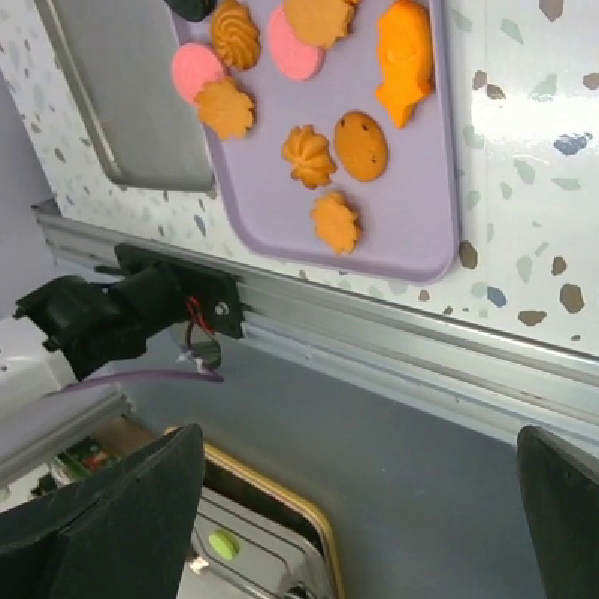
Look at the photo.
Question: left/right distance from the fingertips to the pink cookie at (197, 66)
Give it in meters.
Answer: left: 0.118 m

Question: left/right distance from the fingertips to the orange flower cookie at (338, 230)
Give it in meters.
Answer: left: 0.017 m

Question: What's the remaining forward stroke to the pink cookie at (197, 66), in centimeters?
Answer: approximately 34.9 cm

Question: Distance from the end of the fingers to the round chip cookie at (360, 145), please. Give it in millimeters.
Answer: approximately 272 mm

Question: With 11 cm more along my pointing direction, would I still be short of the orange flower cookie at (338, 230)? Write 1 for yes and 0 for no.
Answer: 1

